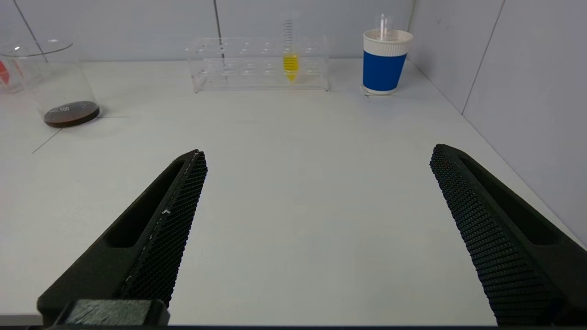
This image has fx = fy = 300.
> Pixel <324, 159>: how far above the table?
Its height is 0 mm.
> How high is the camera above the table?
The camera is at 215 mm.
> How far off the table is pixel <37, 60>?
Its height is 95 mm.
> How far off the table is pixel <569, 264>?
Its height is 154 mm.
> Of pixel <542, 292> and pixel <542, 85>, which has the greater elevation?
It's pixel <542, 292>.
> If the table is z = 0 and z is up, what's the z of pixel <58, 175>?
Its height is 0 mm.
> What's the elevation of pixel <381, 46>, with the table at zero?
Its height is 81 mm.
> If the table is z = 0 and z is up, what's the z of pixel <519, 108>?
It's 61 mm up.
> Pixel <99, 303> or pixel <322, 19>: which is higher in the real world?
Pixel <99, 303> is higher.
